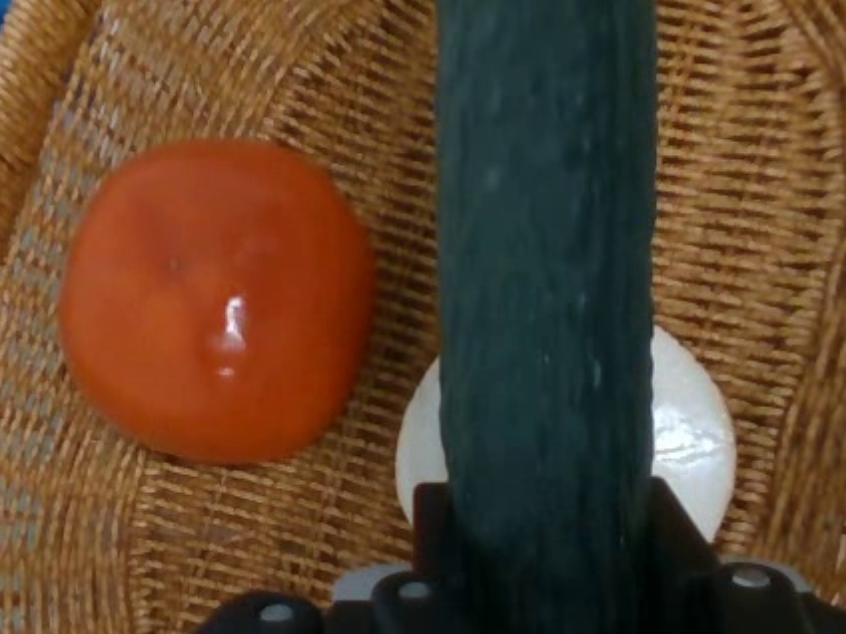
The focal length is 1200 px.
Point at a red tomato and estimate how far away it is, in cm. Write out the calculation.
Location: (220, 300)
Endpoints: (199, 462), (235, 141)
Size in the image = √((235 - 199)² + (462 - 141)²) = 323 px
Real size ≈ 8.5 cm
Depth = focal length · real size / size in the image = 1200 · 8.5 / 323 = 31.6 cm
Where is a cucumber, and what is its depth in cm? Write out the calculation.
Location: (547, 316)
Endpoints: (441, 333), (651, 333)
Size in the image = 651 - 441 = 210 px
Real size ≈ 2.8 cm
Depth = focal length · real size / size in the image = 1200 · 2.8 / 210 = 16.0 cm
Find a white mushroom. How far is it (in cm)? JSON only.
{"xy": [695, 435], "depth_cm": 27.9}
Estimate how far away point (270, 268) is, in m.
0.298
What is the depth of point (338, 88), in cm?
35.9
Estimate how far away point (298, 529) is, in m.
0.343
